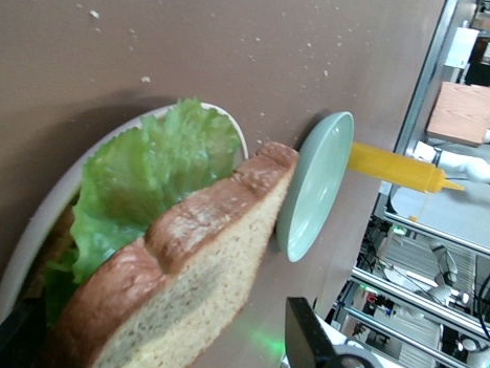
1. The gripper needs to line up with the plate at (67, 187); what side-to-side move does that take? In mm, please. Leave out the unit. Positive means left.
+40
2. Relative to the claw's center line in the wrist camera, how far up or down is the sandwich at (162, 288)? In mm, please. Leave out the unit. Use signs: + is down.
-21
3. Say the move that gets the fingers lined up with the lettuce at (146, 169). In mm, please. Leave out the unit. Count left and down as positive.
(+9, -55)
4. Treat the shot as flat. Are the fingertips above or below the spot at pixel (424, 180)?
below
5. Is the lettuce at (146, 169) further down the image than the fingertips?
no
